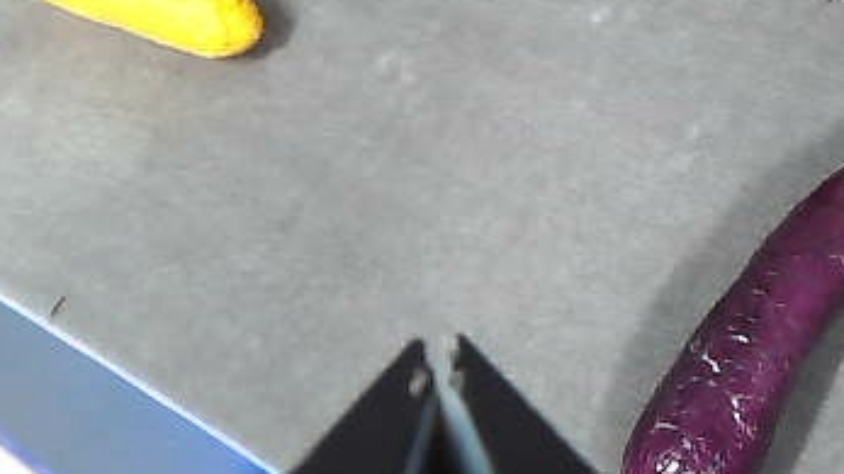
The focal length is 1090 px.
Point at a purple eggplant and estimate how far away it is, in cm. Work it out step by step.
Pixel: (779, 326)
Endpoints: (734, 280), (823, 335)
Apparent size = √((823 - 734)² + (335 - 280)²) = 105 px
Actual size ≈ 3.1 cm
Distance from the camera = focal length × actual size / apparent size = 1090 × 3.1 / 105 = 32.2 cm
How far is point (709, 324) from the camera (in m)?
0.344
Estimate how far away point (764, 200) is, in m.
0.388
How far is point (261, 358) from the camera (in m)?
0.418
